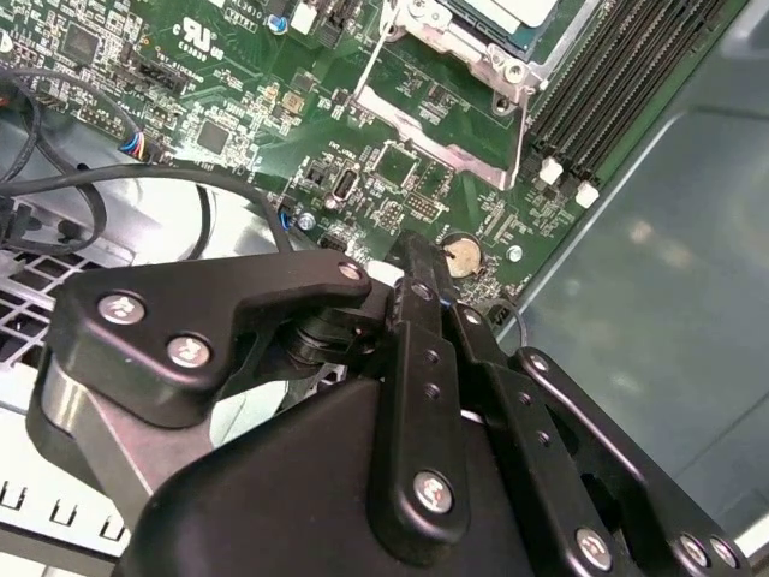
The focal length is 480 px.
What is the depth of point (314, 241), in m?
0.229
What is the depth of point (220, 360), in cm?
7.0
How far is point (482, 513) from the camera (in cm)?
7.2
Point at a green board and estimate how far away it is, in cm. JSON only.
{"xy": [262, 113], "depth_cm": 20.3}
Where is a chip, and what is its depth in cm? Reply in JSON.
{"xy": [81, 45], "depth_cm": 18.8}
